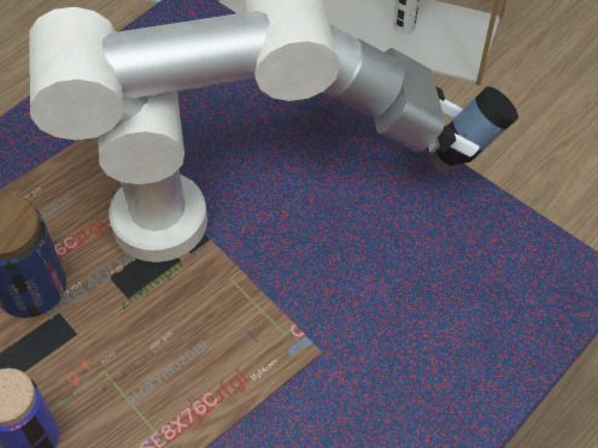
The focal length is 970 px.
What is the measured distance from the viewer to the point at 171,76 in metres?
0.983

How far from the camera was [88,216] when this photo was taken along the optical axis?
1228 millimetres

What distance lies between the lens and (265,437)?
1068mm

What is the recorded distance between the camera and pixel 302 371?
43.77 inches

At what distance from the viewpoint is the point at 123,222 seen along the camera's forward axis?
118.0cm

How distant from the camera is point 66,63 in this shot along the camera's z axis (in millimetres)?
928

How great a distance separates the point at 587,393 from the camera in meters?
1.781

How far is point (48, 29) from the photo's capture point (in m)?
0.958
